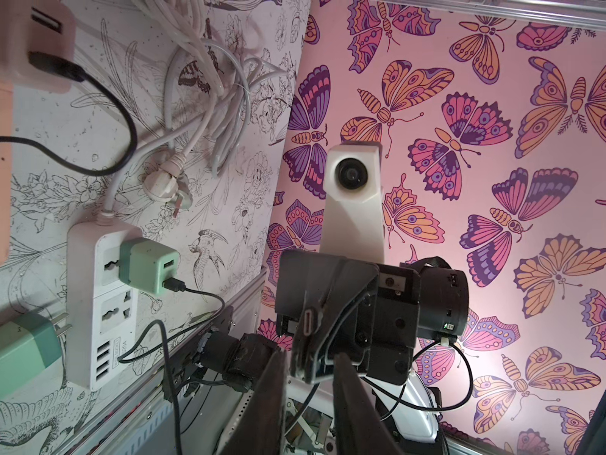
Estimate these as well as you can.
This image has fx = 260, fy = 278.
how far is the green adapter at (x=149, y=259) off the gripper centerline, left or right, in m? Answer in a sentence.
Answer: I'd say 0.151 m to the left.
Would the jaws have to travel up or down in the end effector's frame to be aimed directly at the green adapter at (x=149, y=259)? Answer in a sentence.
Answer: Move the gripper down.
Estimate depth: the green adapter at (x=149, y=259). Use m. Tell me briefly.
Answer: 0.236 m from the camera.
